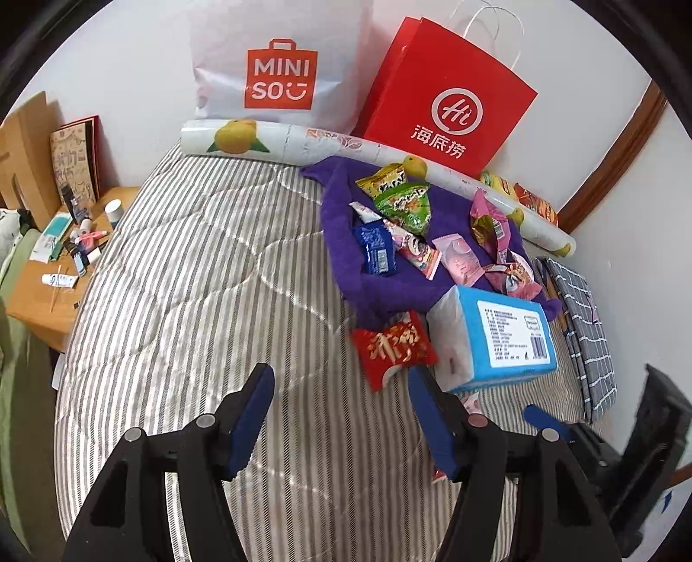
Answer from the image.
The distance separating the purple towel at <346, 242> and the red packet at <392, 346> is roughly 4in.
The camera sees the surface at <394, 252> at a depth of 11in.
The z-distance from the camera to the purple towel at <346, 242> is 9in.
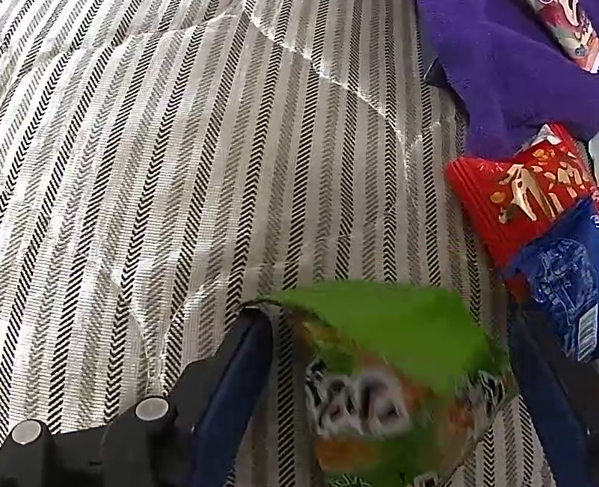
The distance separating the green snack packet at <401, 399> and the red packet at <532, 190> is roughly 4in.
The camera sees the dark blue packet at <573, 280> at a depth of 5in.
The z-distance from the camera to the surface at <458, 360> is 4in.
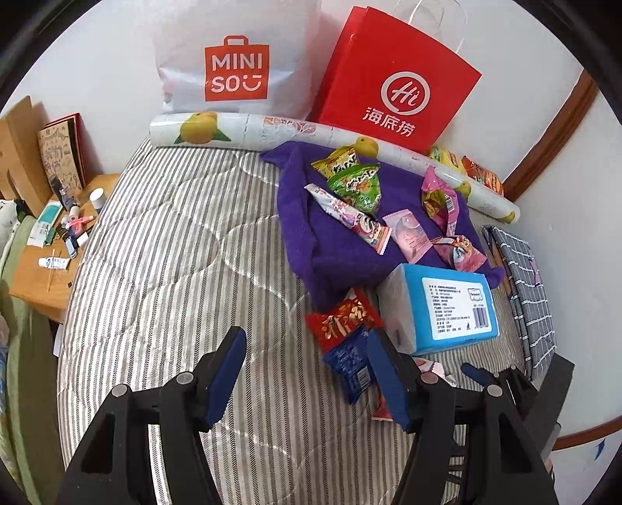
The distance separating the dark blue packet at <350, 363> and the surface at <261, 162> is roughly 12in.
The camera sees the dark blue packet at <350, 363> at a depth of 8in.
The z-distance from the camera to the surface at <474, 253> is 11in.
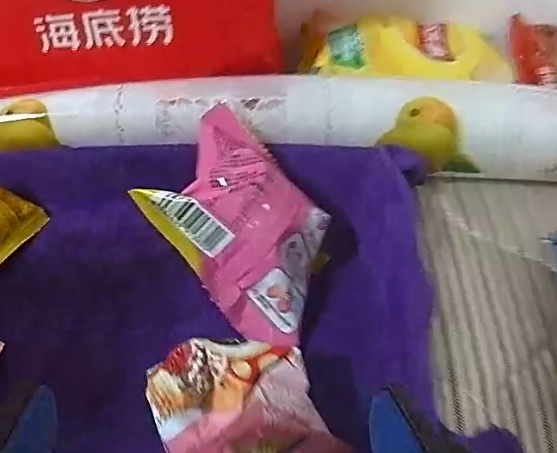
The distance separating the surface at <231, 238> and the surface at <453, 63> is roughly 10in.
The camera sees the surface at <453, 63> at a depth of 15in.
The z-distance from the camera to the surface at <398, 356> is 9in.
